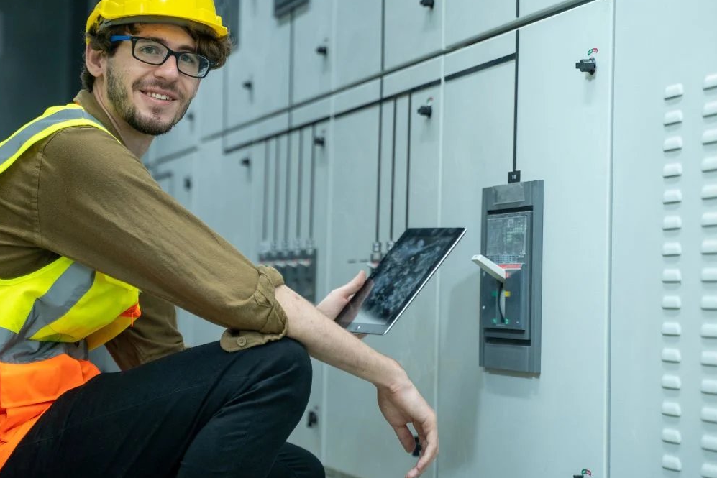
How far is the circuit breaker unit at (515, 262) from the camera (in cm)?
193.6
